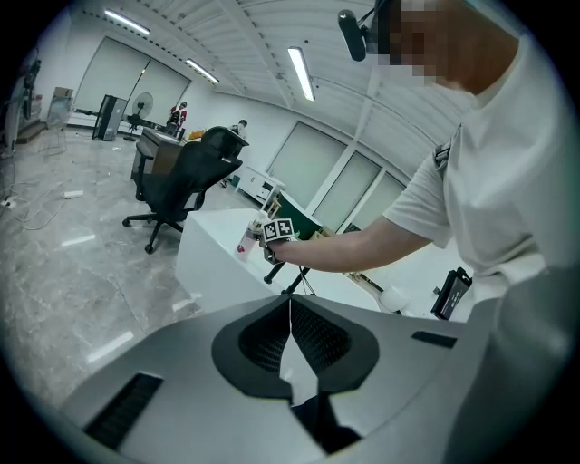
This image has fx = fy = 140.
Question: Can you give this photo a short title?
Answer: Reaching across a white table

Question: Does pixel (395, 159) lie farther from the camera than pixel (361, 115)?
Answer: yes

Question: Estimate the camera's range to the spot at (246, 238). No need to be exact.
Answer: roughly 0.6 m

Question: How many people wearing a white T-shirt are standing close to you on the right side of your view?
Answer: There is one person in a white T-shirt close by on the right.

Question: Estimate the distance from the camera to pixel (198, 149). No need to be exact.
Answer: roughly 0.6 m

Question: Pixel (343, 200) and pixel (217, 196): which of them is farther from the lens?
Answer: pixel (343, 200)

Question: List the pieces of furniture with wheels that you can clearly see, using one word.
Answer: Chair

